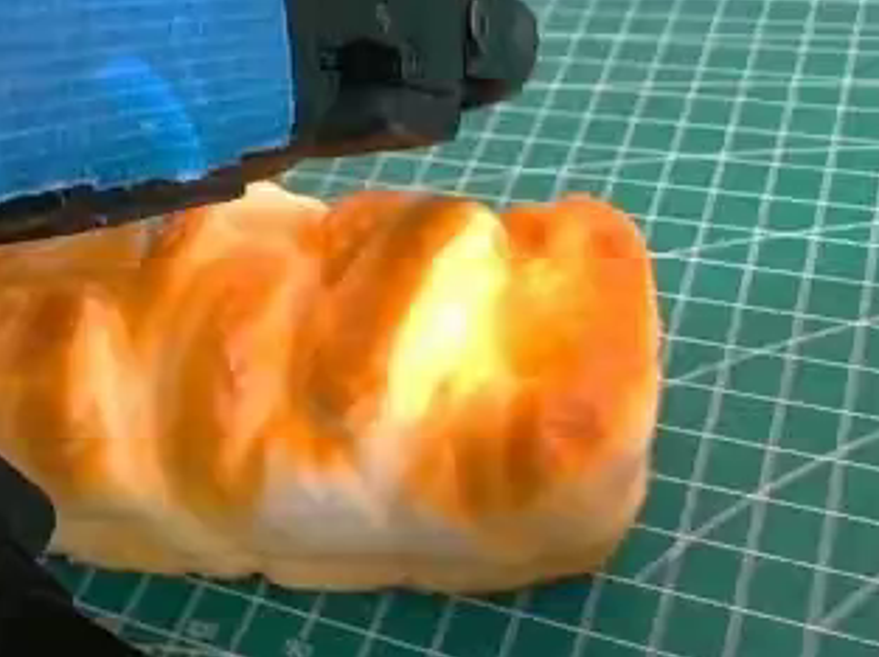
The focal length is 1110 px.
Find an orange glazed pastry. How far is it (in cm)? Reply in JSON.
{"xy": [369, 388], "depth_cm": 14.2}
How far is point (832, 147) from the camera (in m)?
0.211
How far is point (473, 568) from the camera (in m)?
0.151
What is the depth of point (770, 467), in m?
0.168
